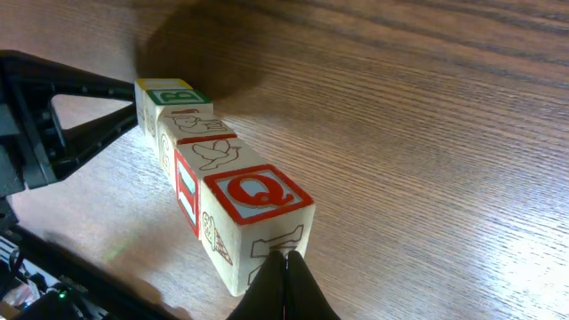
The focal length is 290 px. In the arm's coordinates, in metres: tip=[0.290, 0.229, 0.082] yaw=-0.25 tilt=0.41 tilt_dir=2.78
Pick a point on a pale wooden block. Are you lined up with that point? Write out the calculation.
Pale wooden block: pixel (184, 128)
Where the gripper would land: (344, 165)
Offset right in the picture ≈ -0.064 m
Offset up in the picture ≈ 0.030 m
Picture right, in the arm's axes = (cos(yaw), sin(yaw)) = (cos(-0.25), sin(-0.25)) = (0.969, -0.247)
Picture up, in the arm's axes = (-sin(yaw), cos(yaw)) = (0.247, 0.969)
Move = offset right × picture right + offset up × picture up = -0.064 × (0.969, -0.247) + 0.030 × (0.247, 0.969) = (-0.055, 0.045) m
Target = tip + move = (0.290, 0.229) + (-0.055, 0.045) = (0.235, 0.274) m
Length of the move = √((-0.055)² + 0.045²) = 0.071 m
Lined up (within 0.02 m)? 0.071 ≥ 0.02, so no
